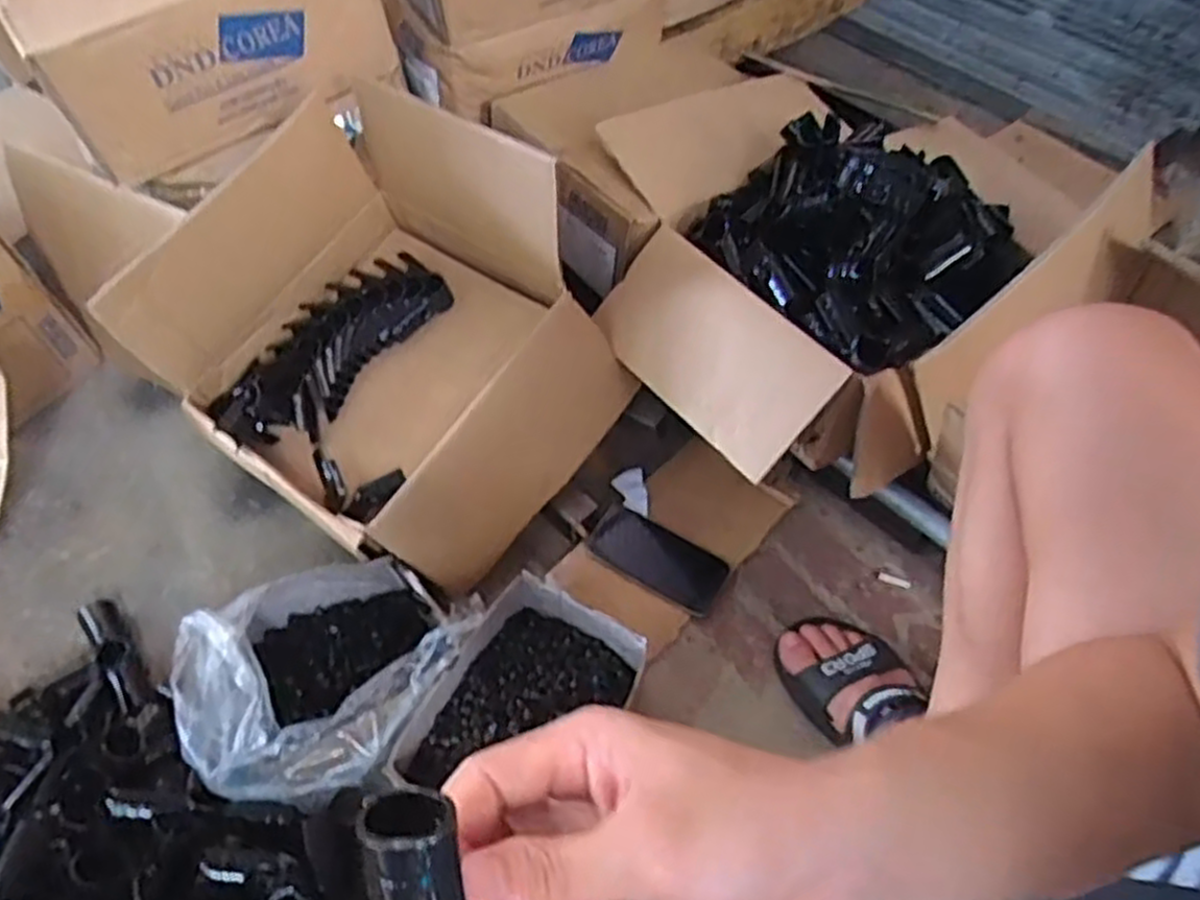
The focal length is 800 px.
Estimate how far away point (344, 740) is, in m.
0.658
